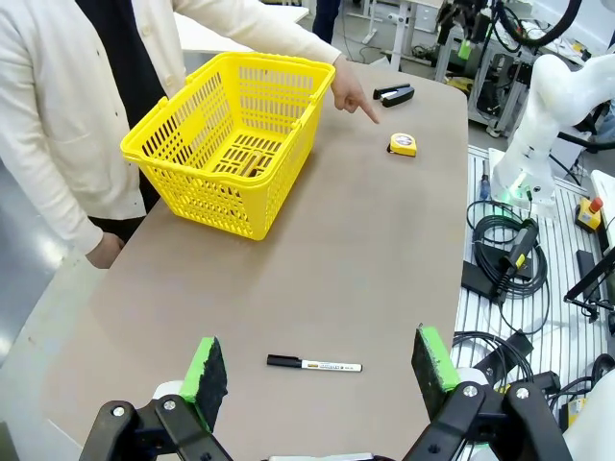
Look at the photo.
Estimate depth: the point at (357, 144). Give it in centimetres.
Estimated at 76.4 cm.
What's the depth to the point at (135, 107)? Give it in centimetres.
About 60.0 cm from the camera.
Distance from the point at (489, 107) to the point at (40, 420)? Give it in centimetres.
329.5 cm
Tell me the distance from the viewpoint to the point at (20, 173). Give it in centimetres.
It's about 43.2 cm away.
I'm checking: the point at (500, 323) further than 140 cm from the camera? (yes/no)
no
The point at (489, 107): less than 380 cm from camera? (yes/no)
yes
